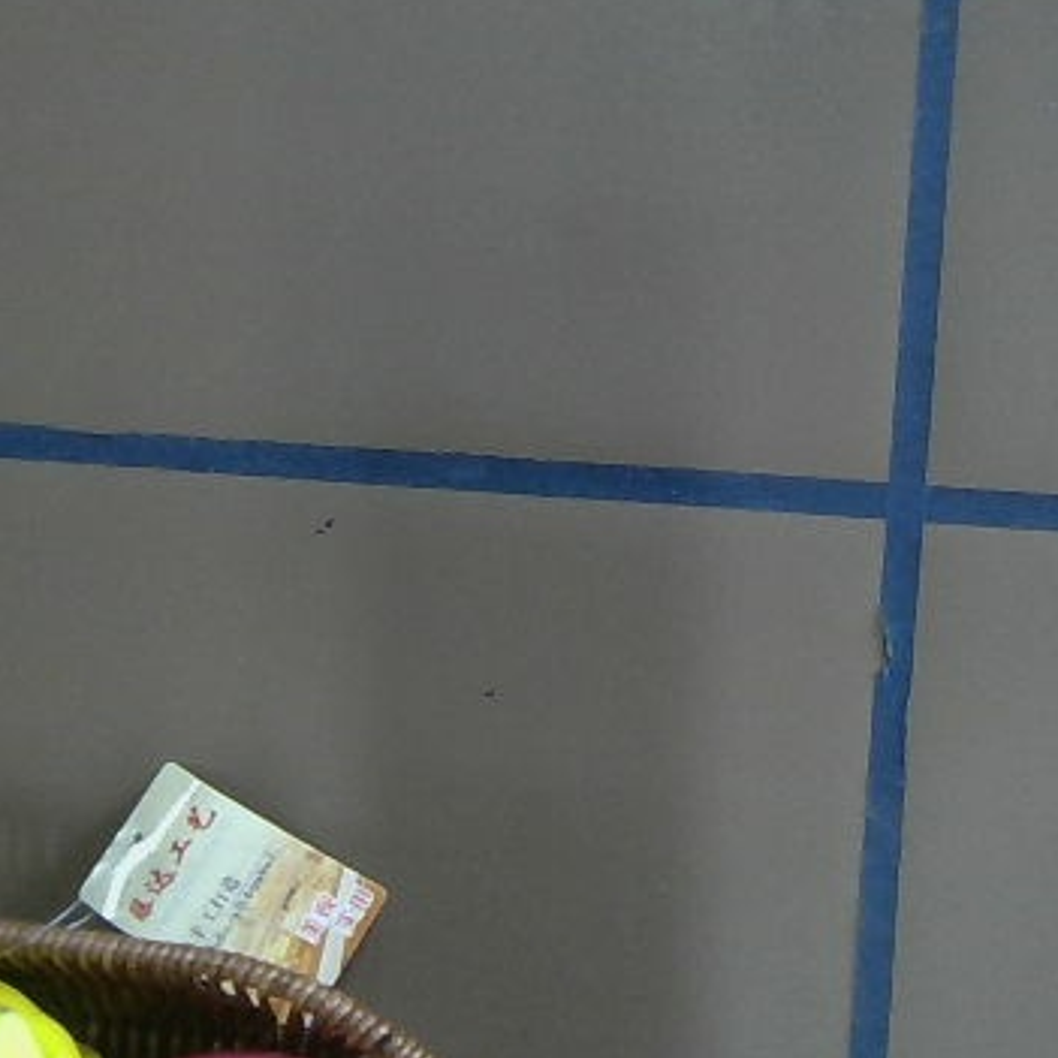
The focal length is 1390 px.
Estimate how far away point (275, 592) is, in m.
0.39
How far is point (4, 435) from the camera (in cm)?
39.5
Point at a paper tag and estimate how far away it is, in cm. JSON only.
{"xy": [200, 872], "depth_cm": 37.5}
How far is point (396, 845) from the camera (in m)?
0.38
